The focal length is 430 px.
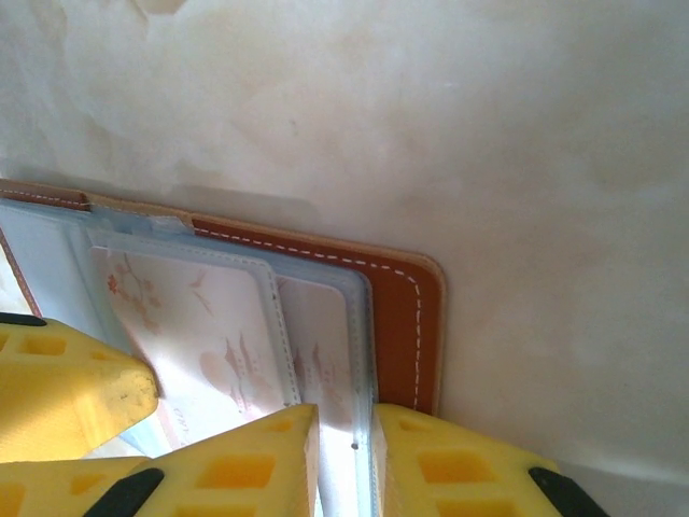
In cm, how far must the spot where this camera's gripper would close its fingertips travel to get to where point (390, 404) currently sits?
1.2

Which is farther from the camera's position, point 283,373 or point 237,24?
point 283,373

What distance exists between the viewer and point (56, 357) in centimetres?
10.9

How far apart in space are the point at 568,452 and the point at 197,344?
0.274ft

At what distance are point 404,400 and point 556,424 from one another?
2.8 cm

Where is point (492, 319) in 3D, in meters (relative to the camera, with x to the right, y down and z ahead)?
(0.025, 0.009, 0.071)

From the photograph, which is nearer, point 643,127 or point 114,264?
point 643,127

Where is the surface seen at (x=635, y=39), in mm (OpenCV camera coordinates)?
(32, -25, 46)

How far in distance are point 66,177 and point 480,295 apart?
12.0 centimetres

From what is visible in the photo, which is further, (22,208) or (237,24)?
(22,208)

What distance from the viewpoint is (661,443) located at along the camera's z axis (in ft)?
0.215

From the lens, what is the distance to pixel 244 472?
0.232 feet

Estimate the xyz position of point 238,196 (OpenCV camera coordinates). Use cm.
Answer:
(-2.2, -1.4, 8.9)

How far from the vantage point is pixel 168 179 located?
0.099m

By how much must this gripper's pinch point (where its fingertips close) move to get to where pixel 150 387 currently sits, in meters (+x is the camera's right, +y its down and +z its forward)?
(-0.056, 0.000, 0.026)

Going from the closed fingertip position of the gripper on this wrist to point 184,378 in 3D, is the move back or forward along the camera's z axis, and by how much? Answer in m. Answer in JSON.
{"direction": "forward", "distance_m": 0.022}

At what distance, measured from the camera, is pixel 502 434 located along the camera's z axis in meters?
0.081

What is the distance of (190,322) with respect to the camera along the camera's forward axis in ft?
0.336

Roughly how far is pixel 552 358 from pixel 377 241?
3.5 cm

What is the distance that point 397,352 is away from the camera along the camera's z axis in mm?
80

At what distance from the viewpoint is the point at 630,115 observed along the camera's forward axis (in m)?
0.049

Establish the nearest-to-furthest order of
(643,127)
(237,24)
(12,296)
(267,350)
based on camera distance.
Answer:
1. (643,127)
2. (237,24)
3. (267,350)
4. (12,296)

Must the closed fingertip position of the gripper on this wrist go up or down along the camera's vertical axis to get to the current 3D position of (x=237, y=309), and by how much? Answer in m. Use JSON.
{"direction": "up", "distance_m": 0.025}

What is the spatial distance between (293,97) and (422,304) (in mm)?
42

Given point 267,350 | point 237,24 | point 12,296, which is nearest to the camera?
point 237,24

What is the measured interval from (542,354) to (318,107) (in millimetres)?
55

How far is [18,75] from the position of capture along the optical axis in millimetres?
111
